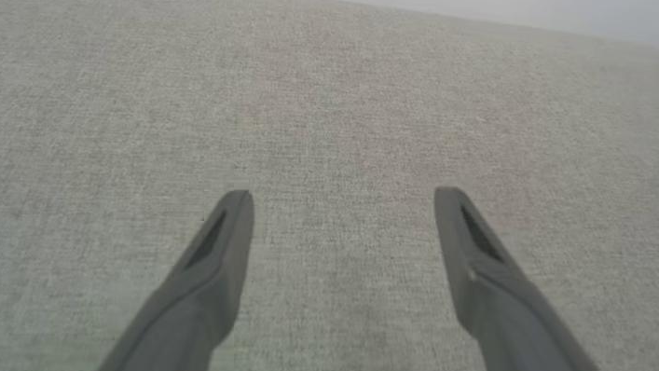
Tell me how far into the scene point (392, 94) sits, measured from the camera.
24.1 cm
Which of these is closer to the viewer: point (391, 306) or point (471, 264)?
point (471, 264)
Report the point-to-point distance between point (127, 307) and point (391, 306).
8.4 cm
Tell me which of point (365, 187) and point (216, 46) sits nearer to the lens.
point (365, 187)
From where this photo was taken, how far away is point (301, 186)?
19.0 cm
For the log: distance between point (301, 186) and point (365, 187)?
2.7 cm
